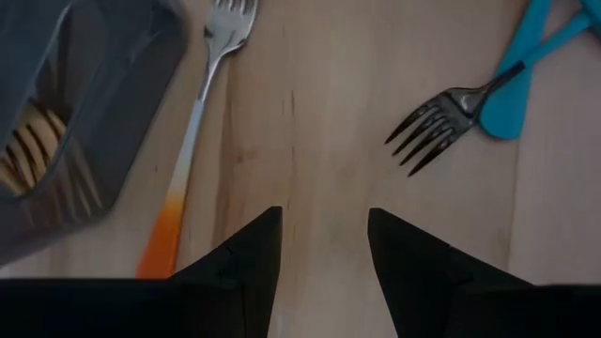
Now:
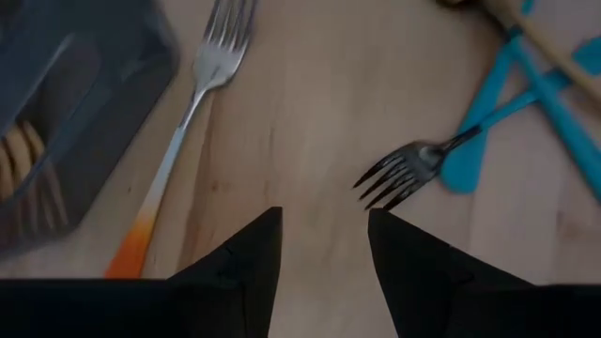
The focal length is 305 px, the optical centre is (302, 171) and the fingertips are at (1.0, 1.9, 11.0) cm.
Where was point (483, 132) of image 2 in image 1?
[527, 70]
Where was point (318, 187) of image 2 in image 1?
[348, 147]
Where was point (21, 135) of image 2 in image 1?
[46, 122]
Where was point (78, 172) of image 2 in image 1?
[105, 155]
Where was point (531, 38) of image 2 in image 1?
out of view
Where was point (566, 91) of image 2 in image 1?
out of view
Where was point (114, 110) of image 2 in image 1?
[131, 89]
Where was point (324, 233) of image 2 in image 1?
[358, 194]
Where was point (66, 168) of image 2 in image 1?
[92, 152]
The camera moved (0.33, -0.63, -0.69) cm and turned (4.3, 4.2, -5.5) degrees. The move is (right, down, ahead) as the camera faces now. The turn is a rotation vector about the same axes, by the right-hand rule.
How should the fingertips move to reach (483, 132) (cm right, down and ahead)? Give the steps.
Match in image 1: (527, 70)
Lens distortion: small, but the point shifts too little to triangulate reliably
Depth by eye ≈ 15.6 cm
Right of the camera = (x - centre x) · depth / focal length = (483 - 302) · 15.6 / 305 = 9.3 cm
Down from the camera = (y - centre y) · depth / focal length = (132 - 171) · 15.6 / 305 = -2.0 cm
From the fingertips = (right, down, depth) - fingertips = (9.3, -2.0, 15.6) - (1.0, 1.9, 11.0) = (8.3, -3.9, 4.6) cm
Would closing now pinch that exact spot? no
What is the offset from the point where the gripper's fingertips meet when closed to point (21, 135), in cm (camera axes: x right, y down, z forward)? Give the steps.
Match in image 1: (46, 122)
Lens distortion: small
Without the rotation = (46, 122) rotated by (-4.3, -4.2, 5.5) degrees = (14, 116)
Parallax in y = 116 - 135 = -19 px
Pixels from centre = 116 - 171 = -55 px
Depth = (focal length · move down - pixels from centre · move ahead) / parallax = (305 · (-0.63) - (-55) · (-0.69)) / (-19) = (-192.15 - 37.95) / (-19) = -230.1 / (-19) = 12.1 cm
Right of the camera ≈ -11.3 cm
Down from the camera ≈ -1.5 cm
From the fingertips = (right, down, depth) - fingertips = (-11.3, -1.5, 12.1) - (1.0, 1.9, 11.0) = (-12.3, -3.4, 1.1) cm
Would closing now pinch that exact spot? no
